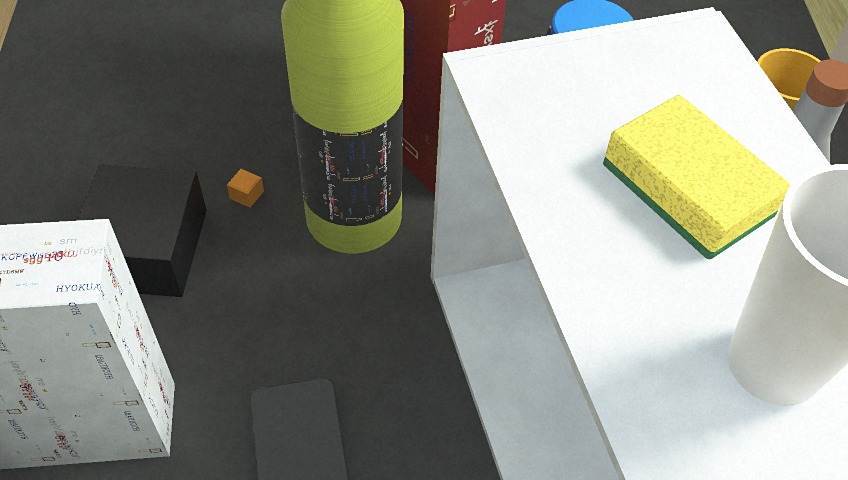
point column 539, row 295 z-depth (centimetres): 79
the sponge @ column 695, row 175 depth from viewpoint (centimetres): 51
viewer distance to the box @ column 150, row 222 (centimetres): 77
